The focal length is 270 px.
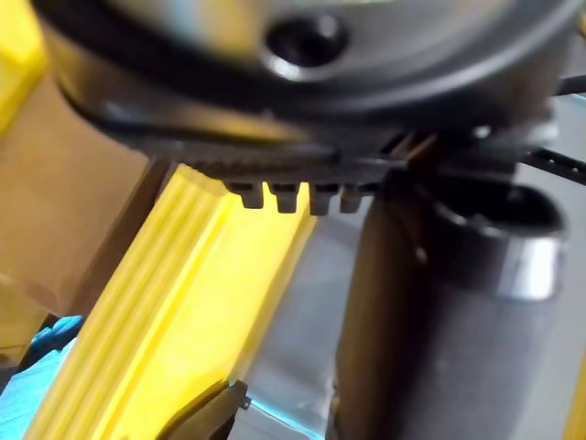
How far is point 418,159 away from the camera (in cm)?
5.5

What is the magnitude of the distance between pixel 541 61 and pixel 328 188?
0.247ft

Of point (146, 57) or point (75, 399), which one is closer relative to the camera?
point (146, 57)

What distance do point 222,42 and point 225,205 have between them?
6.39 inches

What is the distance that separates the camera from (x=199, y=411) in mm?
314

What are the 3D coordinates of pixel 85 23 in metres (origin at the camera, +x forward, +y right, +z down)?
(0.039, -0.032, -0.031)

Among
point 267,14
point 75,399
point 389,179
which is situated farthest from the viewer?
point 75,399

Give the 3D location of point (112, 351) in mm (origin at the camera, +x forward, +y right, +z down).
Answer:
(183, -130, 79)

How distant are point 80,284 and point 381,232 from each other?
1.761 ft

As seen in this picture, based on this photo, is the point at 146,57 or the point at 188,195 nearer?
the point at 146,57

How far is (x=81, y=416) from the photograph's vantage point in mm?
180

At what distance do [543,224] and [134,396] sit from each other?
9.71 inches

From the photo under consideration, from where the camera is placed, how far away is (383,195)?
0.206ft

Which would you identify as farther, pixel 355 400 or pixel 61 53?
pixel 355 400

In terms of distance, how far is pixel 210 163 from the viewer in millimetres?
62

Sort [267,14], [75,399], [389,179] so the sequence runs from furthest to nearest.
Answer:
[75,399], [389,179], [267,14]

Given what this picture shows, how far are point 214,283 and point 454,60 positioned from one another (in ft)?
0.77

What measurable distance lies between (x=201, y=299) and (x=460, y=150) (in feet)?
0.74

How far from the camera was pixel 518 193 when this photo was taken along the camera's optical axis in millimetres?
51

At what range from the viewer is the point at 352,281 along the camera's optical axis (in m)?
0.08

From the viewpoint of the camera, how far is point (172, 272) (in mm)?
188

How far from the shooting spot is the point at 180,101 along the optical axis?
0.147 feet

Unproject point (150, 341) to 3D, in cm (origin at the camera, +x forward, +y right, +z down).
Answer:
(19.0, -10.8, 7.4)
